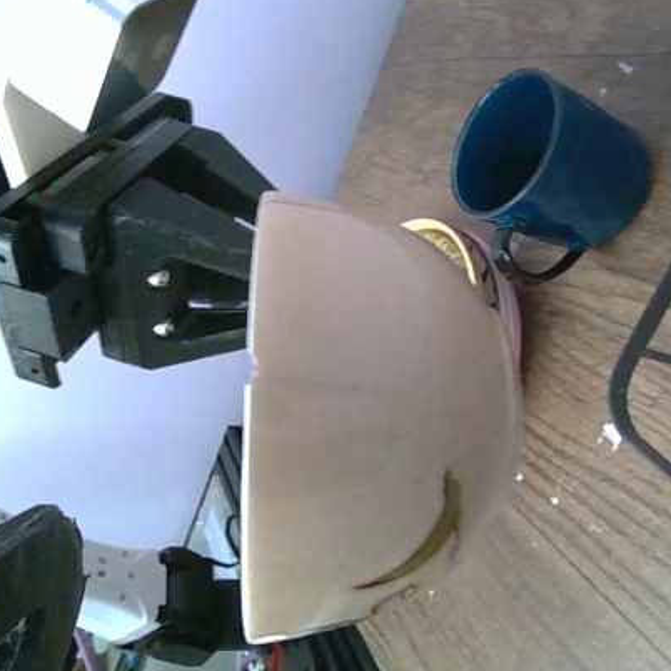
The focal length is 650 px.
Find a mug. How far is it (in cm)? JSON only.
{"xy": [551, 169], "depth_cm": 34.3}
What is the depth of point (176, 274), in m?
0.208
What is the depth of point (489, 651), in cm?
40.0
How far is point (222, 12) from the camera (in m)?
0.718
